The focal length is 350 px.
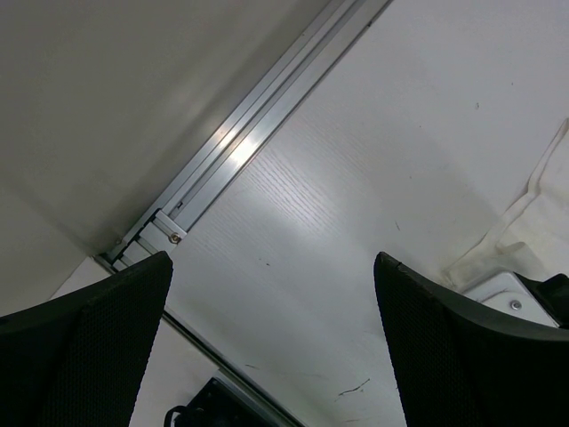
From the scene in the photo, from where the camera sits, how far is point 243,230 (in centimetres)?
40.1

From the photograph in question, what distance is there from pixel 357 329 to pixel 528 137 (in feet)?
0.99

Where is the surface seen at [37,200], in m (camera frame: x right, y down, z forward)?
(-0.171, -0.011, 0.240)

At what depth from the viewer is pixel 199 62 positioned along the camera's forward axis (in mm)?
311

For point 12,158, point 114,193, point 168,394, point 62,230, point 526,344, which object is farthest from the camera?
point 168,394

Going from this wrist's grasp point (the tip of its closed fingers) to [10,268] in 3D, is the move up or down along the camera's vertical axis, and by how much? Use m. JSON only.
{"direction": "down", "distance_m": 0.024}

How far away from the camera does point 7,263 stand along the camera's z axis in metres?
0.27

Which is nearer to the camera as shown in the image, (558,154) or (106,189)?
(106,189)

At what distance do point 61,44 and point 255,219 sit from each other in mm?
257

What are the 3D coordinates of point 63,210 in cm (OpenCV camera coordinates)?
(-17.8, -0.5, 27.8)

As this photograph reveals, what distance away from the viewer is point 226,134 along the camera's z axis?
41.5 centimetres

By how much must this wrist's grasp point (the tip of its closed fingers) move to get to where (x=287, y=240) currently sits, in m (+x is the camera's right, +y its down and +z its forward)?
(0.010, 0.010, 0.253)

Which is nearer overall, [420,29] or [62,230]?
[62,230]

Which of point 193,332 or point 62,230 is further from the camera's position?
point 193,332

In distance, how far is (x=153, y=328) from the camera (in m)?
0.13

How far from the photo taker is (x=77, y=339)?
8.1cm

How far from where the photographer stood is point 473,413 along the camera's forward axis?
72 millimetres

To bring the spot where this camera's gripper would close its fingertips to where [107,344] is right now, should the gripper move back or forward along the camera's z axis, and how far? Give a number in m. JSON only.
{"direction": "back", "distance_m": 0.055}

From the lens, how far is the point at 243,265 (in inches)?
15.78

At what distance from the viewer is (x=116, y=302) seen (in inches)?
3.90

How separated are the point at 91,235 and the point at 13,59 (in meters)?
0.23

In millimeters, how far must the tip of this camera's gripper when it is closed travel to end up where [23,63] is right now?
147

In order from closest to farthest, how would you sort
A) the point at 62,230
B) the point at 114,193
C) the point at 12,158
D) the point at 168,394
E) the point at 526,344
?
the point at 526,344, the point at 12,158, the point at 62,230, the point at 114,193, the point at 168,394

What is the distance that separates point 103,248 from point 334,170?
286 millimetres

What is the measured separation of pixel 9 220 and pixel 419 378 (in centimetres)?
26.1

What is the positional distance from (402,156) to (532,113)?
165 millimetres

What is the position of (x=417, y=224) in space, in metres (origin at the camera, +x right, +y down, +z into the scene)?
(0.155, 0.009, 0.406)
